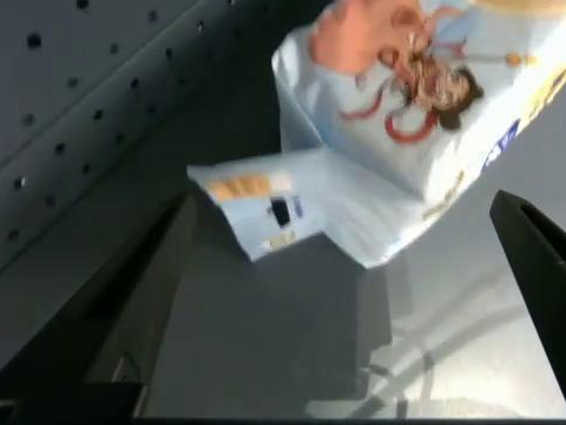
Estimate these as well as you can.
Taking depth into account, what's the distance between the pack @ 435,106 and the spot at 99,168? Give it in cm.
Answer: 21.1 centimeters
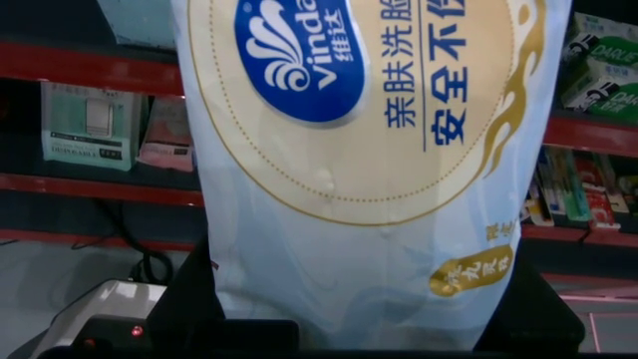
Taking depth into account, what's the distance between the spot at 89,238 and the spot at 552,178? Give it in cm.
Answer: 132.8 centimeters
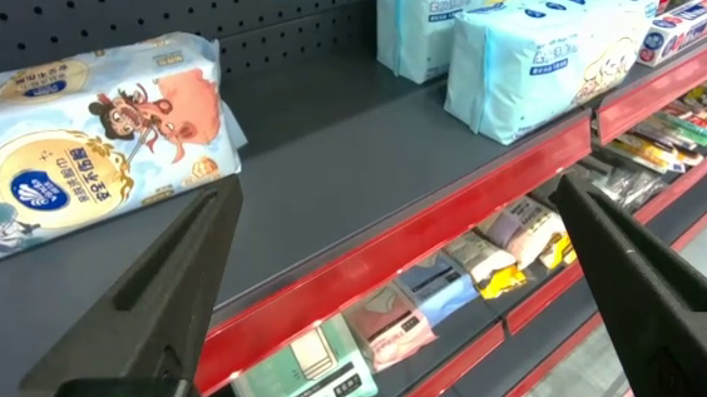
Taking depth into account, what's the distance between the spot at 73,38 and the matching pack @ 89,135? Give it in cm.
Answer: 20.2 centimeters
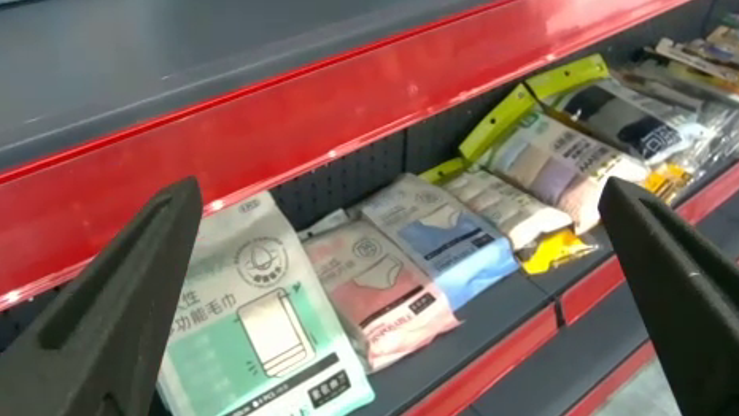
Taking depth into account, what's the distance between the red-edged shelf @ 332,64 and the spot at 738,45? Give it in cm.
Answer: 118.6 centimeters
